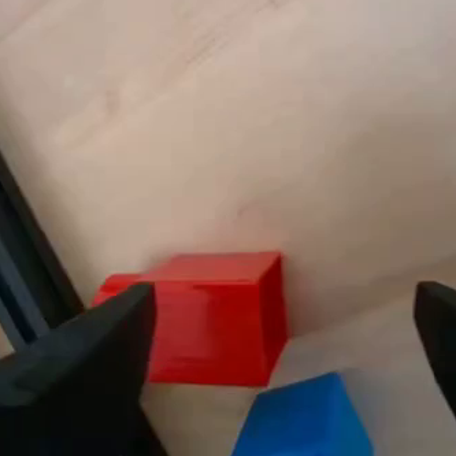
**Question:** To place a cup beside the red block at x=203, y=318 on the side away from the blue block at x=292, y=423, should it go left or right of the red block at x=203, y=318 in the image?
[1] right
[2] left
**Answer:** [2]

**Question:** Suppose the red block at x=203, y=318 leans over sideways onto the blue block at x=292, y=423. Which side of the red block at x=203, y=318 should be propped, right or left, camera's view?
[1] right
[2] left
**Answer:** [1]

